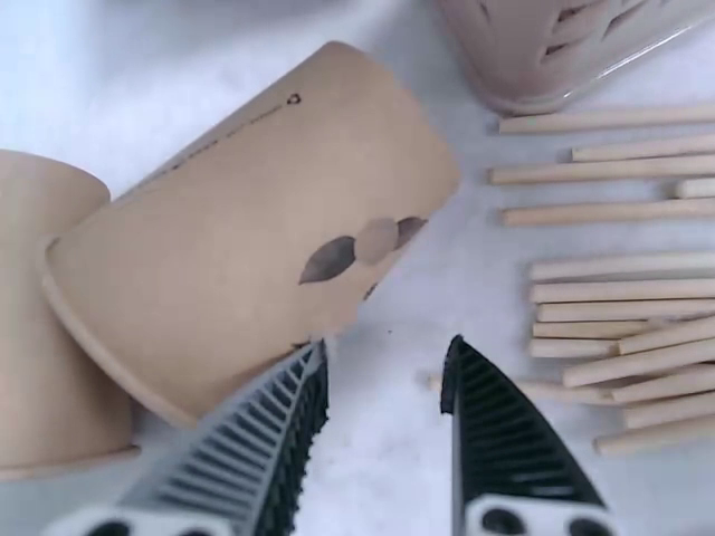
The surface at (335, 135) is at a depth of 0.111 metres.
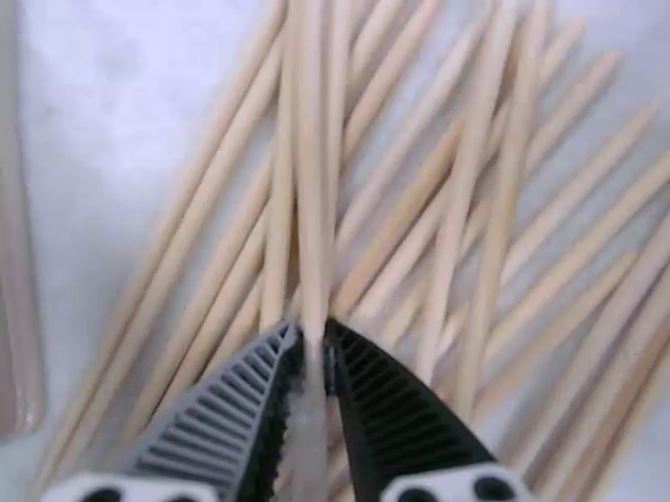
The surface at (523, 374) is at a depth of 0.129 metres.
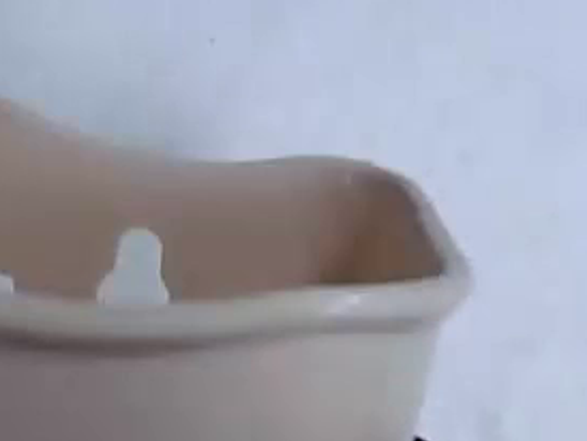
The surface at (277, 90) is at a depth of 0.248 metres.
